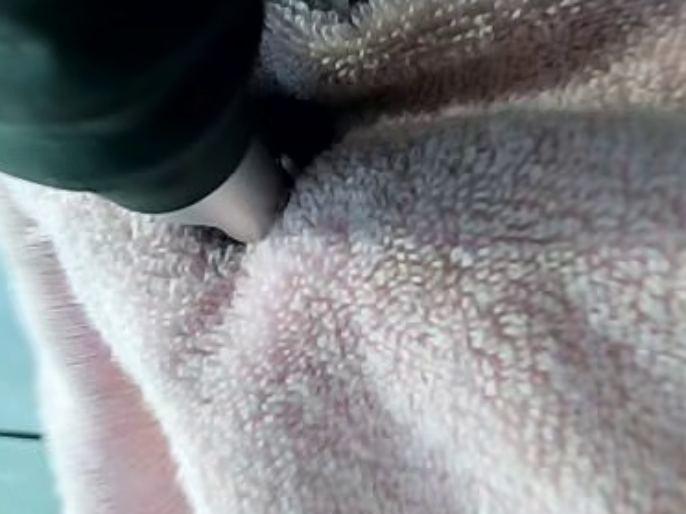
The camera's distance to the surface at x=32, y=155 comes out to 2.6 inches.
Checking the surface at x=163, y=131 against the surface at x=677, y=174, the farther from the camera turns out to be the surface at x=677, y=174.
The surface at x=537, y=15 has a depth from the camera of 3.4 inches.
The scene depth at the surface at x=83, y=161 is 2.7 inches.
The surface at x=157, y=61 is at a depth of 2.4 inches.
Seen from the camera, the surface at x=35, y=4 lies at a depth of 1.9 inches.
